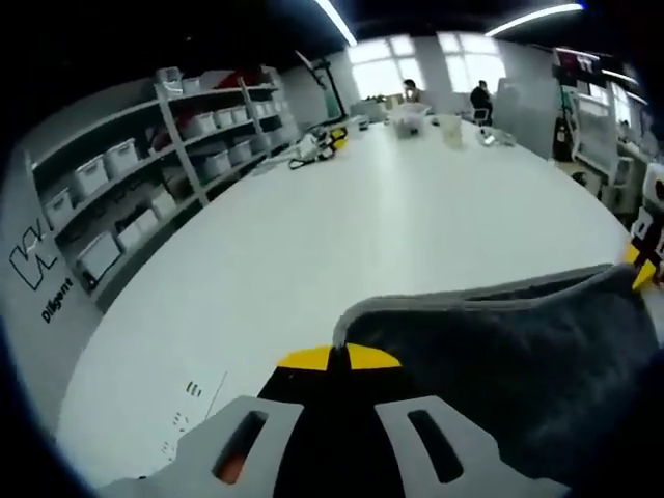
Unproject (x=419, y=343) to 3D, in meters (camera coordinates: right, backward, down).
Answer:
(0.052, -0.122, 0.060)

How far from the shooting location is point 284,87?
413.4 centimetres

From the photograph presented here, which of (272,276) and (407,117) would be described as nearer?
(272,276)

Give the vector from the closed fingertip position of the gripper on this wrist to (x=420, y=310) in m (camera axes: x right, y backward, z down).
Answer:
(0.056, -0.005, -0.011)

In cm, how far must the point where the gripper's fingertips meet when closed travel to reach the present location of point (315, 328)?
7.0

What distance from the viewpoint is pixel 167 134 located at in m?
1.824

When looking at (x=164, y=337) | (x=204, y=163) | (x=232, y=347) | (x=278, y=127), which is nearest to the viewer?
(x=232, y=347)

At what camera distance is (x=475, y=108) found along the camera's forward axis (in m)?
3.235

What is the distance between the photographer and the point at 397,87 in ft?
12.840

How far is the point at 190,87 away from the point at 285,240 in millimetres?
2724

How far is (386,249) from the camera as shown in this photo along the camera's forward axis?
0.819 ft

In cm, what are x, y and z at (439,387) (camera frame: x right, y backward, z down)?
(6.1, -10.1, 8.2)

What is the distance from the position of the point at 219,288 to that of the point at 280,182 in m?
0.475

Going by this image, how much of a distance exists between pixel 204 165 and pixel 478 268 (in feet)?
9.554

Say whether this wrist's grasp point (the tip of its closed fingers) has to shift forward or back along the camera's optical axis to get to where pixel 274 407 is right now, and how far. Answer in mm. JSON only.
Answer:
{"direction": "back", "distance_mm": 67}

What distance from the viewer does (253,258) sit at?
1.063 ft

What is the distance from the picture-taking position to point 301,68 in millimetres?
3815

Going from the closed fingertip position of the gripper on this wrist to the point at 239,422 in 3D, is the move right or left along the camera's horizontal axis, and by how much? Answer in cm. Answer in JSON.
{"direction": "left", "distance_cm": 2.9}

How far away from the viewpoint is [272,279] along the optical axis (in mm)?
267

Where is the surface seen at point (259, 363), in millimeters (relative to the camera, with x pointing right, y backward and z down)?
(-68, -170, 104)

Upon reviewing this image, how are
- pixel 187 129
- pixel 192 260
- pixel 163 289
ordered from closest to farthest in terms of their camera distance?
pixel 163 289
pixel 192 260
pixel 187 129

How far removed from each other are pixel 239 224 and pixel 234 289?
0.242 meters

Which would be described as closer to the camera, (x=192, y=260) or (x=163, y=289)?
(x=163, y=289)

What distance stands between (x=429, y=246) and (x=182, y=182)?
114.52 inches

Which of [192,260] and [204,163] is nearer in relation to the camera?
[192,260]

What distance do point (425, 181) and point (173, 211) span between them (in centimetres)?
207.0

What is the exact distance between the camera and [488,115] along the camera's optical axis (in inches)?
123.42
